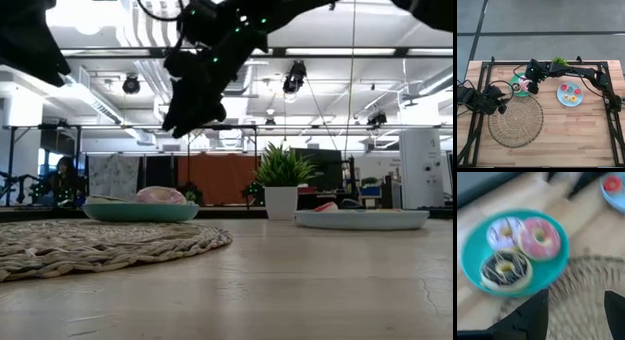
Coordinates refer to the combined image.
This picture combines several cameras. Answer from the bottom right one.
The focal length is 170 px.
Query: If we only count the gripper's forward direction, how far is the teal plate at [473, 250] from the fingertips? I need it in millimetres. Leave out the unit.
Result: 220
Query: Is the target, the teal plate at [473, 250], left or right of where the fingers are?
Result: left
